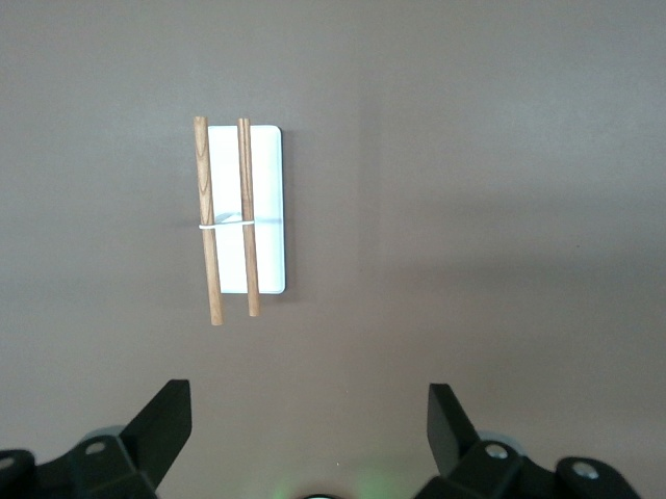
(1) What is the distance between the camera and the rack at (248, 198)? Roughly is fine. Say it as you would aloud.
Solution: Forty-seven centimetres.
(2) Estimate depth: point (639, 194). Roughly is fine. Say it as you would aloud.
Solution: Fifty-six centimetres.
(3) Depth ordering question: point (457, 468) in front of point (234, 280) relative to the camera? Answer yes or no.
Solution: Yes.
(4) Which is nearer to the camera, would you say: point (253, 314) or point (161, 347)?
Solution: Point (253, 314).
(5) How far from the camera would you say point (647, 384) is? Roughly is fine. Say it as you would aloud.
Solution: Sixty-one centimetres.
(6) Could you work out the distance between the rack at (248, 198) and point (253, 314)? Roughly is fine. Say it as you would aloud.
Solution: Fifteen centimetres.
